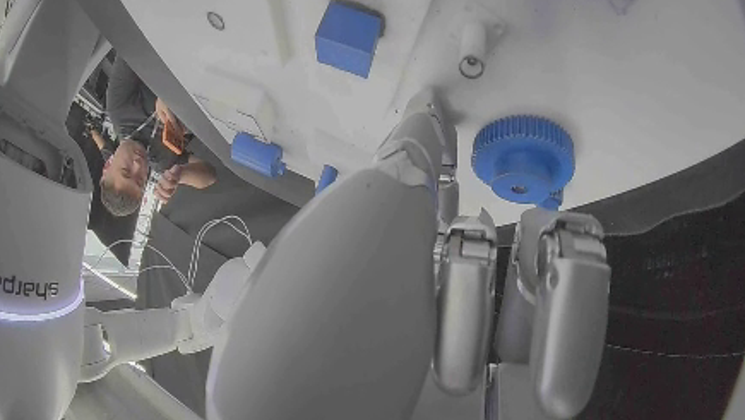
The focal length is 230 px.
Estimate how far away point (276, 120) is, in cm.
20.8
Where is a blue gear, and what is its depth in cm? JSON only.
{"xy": [530, 160], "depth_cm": 9.8}
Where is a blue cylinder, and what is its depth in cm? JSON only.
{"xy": [264, 158], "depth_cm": 25.5}
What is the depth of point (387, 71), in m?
0.10
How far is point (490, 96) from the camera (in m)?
0.10
